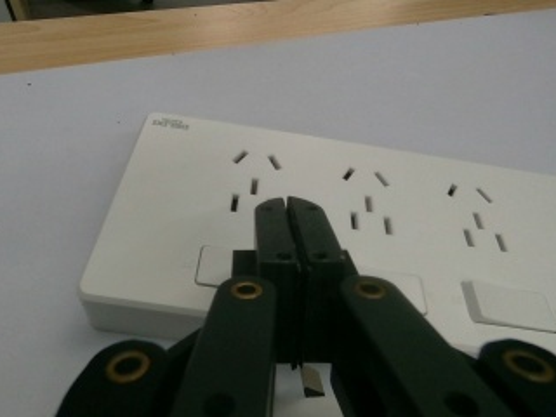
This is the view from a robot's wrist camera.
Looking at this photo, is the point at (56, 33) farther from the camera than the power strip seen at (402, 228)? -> Yes.
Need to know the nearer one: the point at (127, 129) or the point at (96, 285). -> The point at (96, 285).
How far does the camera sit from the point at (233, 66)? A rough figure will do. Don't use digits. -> Twenty-three centimetres.
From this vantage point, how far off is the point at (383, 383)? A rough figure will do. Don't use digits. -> Six centimetres.
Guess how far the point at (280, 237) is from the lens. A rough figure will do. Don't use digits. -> Nine centimetres.
